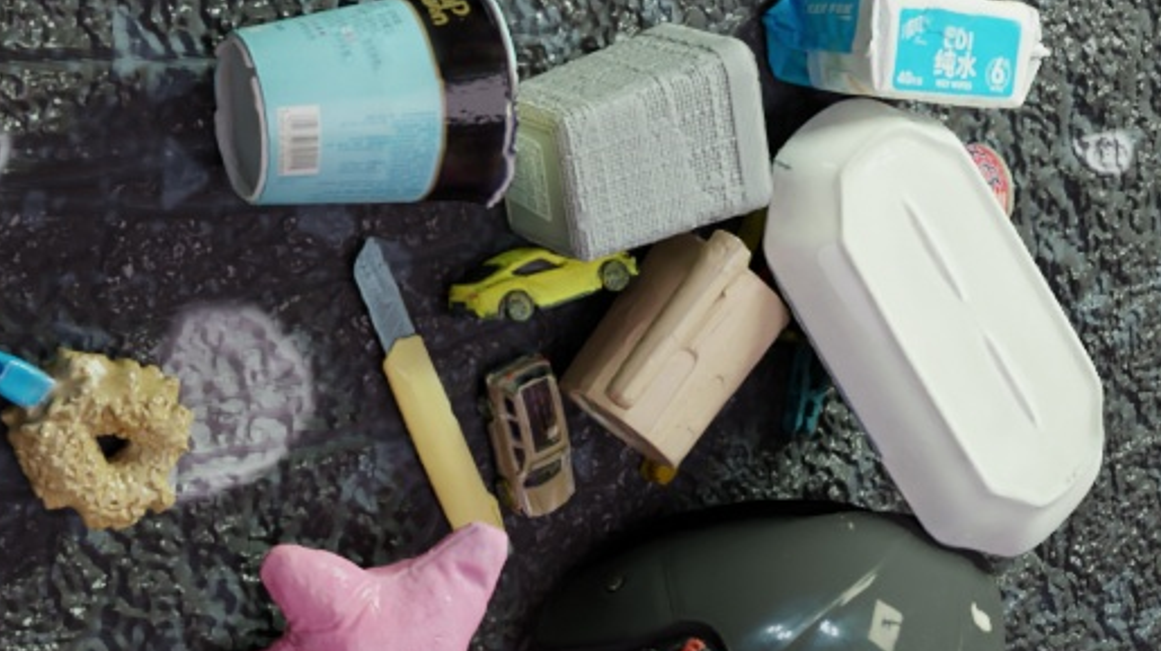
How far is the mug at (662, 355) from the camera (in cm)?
108.8
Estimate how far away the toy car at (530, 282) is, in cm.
107.1
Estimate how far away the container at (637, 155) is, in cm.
105.1
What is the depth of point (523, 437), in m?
1.087
